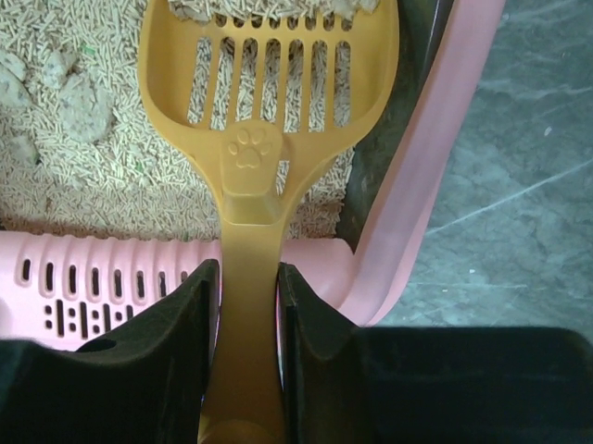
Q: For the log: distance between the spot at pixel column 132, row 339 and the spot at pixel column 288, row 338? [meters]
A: 0.035 meters
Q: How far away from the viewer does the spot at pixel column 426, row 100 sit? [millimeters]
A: 125 millimeters
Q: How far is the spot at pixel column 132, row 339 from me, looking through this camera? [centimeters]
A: 7.4 centimeters
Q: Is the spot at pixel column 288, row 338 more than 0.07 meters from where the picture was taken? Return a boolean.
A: true
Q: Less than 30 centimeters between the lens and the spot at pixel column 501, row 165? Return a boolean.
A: true
